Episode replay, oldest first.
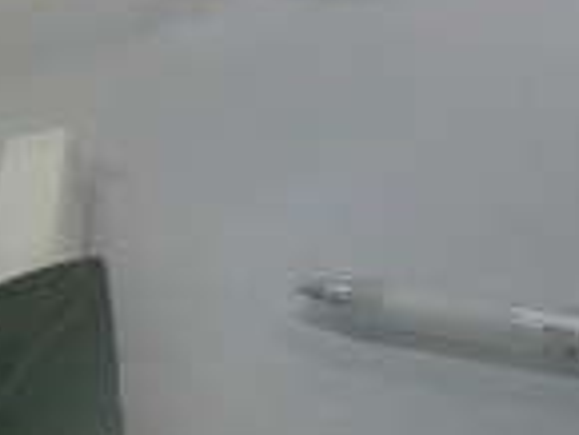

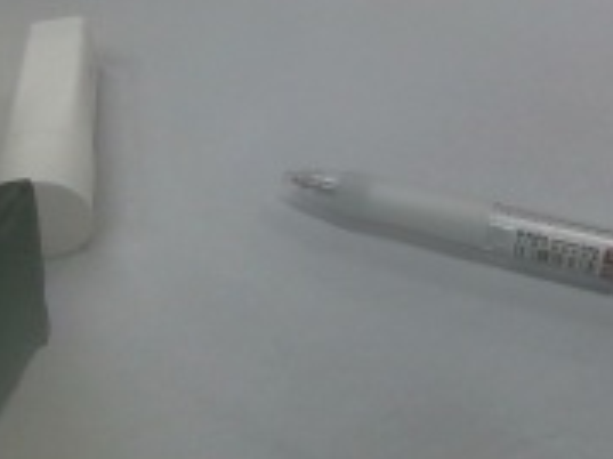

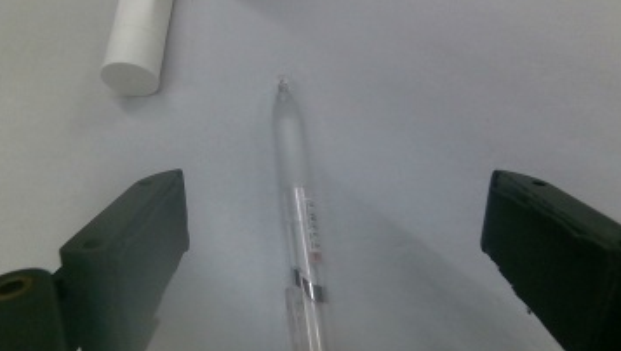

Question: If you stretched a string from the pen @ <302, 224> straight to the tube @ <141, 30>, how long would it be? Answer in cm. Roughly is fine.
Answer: 11 cm

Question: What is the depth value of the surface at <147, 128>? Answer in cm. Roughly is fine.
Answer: 17 cm

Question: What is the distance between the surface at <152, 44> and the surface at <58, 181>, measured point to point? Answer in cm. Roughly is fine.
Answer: 7 cm

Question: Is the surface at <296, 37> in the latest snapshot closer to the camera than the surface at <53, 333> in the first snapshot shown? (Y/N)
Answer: N

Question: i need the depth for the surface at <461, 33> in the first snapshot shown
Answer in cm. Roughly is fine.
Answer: 31 cm

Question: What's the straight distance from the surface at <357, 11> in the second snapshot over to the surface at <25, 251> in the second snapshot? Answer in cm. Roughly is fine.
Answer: 20 cm

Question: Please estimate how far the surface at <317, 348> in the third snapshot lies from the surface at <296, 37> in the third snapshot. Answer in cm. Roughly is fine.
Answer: 14 cm

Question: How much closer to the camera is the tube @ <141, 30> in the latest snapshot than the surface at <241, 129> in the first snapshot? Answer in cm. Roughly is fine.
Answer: 12 cm

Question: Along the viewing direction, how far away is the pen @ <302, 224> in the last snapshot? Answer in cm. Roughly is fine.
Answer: 15 cm

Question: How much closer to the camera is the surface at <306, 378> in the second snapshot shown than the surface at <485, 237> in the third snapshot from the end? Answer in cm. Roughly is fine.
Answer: 6 cm

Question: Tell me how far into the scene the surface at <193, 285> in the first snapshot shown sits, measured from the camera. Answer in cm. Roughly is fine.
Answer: 23 cm

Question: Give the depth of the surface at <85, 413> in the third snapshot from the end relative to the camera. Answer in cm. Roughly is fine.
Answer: 9 cm

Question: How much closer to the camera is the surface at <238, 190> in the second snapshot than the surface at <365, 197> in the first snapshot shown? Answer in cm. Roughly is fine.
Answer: 4 cm

